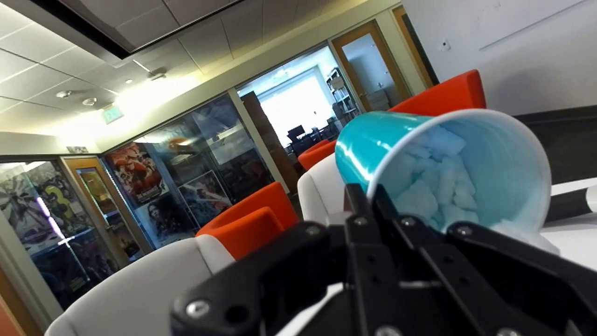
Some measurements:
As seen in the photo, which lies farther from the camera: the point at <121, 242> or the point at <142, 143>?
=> point at <142, 143>
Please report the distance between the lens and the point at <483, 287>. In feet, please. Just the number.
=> 0.3
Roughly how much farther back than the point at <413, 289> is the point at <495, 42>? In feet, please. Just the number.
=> 10.4
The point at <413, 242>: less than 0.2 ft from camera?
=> no
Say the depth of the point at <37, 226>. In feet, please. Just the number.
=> 10.1
